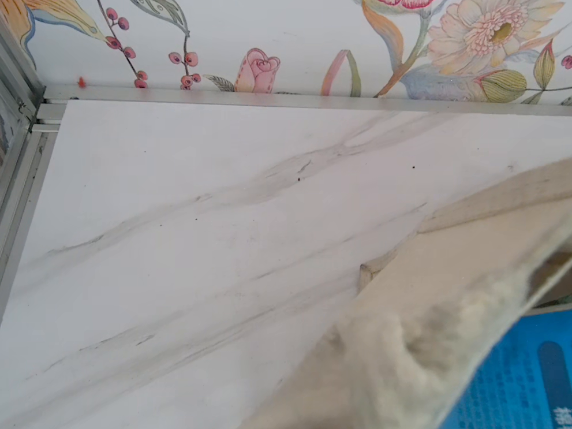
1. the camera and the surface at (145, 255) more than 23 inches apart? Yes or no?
no
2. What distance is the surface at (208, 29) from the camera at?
17.6 inches
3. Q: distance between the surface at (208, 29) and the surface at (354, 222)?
9.9 inches
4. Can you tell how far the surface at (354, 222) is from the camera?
15.7 inches
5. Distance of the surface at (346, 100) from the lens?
19.5 inches
